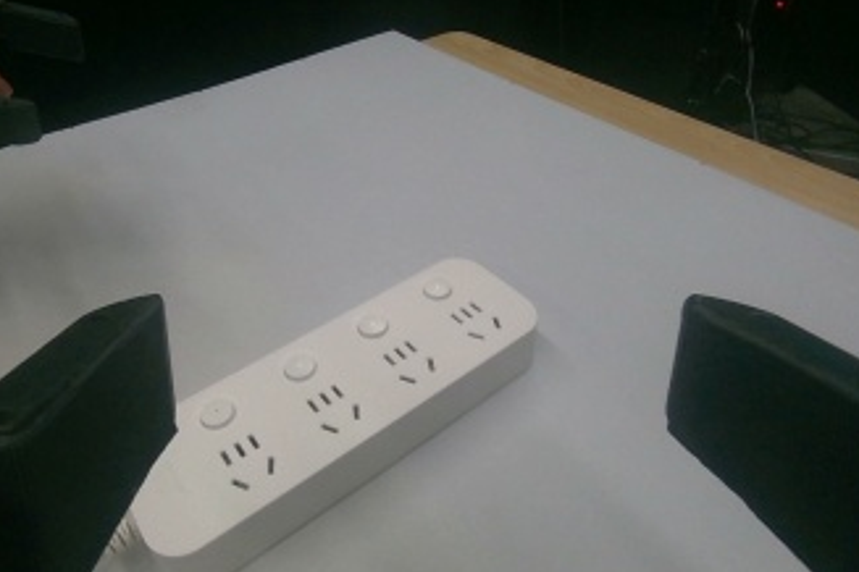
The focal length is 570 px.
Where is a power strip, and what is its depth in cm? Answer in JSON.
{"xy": [350, 408], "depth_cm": 25.1}
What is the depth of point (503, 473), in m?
0.26
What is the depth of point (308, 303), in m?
0.35
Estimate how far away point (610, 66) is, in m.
1.74
